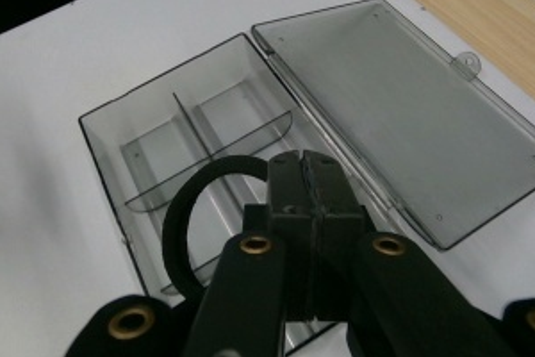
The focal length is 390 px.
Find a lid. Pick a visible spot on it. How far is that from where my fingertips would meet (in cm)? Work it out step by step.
Where the fingertips would meet: at (290, 176), depth ≈ 11.2 cm
Lid: at (448, 154), depth ≈ 24.7 cm
Ahead = object depth − fingertip depth = 24.7 − 11.2 = 13.5 cm
Right of the fingertips ≈ 11.2 cm
Down from the fingertips ≈ -0.6 cm
Distance = √(ahead² + right² + down²) = √(13.5² + 11.2² + (-0.6)²) = 17.6 cm
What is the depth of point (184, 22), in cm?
34.4
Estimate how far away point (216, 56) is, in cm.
26.6
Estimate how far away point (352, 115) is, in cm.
27.1
